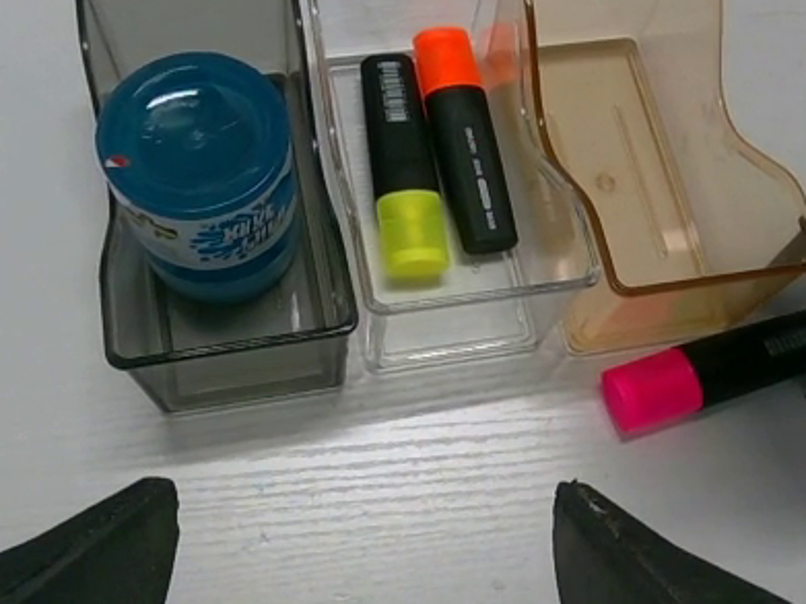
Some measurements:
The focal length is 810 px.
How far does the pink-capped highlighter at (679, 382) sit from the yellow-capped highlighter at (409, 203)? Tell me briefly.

About 12.8cm apart.

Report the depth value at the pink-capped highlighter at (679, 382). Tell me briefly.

I'd say 31.4cm.

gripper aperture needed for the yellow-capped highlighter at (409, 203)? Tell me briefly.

2.6cm wide.

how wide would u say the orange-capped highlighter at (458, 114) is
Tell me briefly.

Around 2.5cm across.

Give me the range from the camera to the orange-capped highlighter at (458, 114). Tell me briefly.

The camera is 34.1cm from the orange-capped highlighter at (458, 114).

